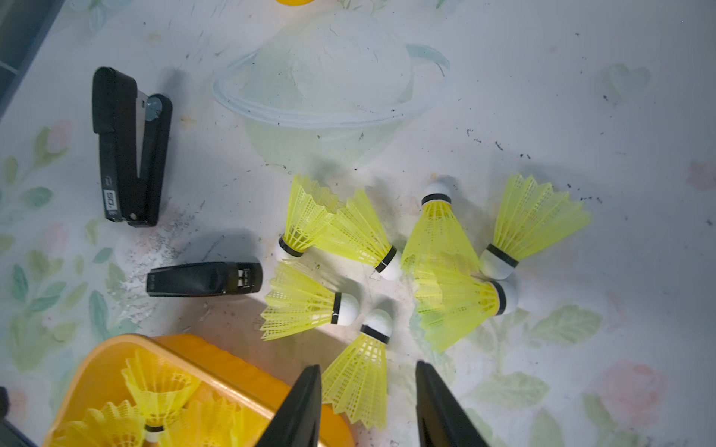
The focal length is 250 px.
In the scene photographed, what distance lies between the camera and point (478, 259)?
211mm

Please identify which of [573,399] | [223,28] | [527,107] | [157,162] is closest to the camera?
[573,399]

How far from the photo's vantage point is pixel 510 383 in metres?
0.214

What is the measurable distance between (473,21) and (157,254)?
1.415 feet

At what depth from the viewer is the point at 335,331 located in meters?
0.244

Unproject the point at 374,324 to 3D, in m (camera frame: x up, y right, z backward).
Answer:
(-0.078, 0.014, -0.220)

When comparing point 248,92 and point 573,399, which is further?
point 248,92

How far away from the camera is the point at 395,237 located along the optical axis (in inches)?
9.80

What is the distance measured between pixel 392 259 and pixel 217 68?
317 millimetres

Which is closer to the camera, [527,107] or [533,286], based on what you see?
[533,286]

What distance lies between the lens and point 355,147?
10.69 inches

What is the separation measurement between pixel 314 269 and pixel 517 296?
0.607 ft

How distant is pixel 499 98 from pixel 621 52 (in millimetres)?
119

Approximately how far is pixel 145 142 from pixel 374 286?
295 mm

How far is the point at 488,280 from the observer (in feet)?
0.703

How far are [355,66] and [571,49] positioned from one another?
22.0 centimetres

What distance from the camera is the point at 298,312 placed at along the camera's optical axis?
219 mm

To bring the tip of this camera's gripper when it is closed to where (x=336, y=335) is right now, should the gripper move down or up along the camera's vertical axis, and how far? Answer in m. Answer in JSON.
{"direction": "down", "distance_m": 0.046}

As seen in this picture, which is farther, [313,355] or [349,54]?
[349,54]

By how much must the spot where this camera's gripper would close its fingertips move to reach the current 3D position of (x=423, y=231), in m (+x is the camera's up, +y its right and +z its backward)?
(0.049, 0.055, -0.121)

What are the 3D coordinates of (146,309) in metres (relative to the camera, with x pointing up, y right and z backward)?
(-0.085, -0.240, -0.282)

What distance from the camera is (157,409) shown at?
0.214 meters

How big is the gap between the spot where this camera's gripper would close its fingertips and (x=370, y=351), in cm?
12.9

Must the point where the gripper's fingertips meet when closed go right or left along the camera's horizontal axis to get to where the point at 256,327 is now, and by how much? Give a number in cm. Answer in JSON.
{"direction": "left", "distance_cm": 10.6}

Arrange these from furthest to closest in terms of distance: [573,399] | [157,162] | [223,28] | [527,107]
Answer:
[223,28] → [157,162] → [527,107] → [573,399]

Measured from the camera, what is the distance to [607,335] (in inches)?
8.19

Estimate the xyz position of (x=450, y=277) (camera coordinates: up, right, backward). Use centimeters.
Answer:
(-3.7, 7.5, -20.6)
